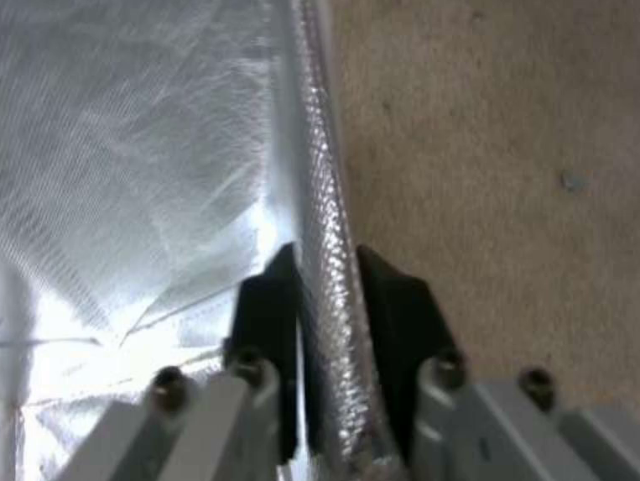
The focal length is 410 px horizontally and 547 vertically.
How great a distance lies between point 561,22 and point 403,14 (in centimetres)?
21.5

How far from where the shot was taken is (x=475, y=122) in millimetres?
471

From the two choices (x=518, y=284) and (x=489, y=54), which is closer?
(x=518, y=284)

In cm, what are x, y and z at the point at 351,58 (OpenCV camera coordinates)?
(3.6, -15.9, 48.2)

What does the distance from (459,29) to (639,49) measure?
242 millimetres

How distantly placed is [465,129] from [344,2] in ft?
0.632

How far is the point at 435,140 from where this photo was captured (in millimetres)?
452

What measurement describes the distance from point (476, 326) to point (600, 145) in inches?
9.95

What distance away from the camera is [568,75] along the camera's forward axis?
1.710 feet

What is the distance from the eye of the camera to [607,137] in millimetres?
490

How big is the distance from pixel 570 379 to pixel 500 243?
0.109 metres

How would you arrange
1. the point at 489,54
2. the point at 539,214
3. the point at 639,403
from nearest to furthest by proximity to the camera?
1. the point at 639,403
2. the point at 539,214
3. the point at 489,54

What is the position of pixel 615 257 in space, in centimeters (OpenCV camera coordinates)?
(29.3, 1.3, 42.1)

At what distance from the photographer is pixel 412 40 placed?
507 millimetres

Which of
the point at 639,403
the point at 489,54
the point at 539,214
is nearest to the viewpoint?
the point at 639,403

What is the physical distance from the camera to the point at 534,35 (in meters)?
0.542

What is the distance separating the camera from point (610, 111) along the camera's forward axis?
0.506 meters

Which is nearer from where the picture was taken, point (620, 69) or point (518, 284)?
point (518, 284)

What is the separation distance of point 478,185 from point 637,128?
0.729 ft

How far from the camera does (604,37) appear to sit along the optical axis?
0.558m

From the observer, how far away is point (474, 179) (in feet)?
1.442

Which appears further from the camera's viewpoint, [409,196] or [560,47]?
[560,47]

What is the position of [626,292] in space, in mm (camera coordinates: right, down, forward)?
(292, 38, 404)
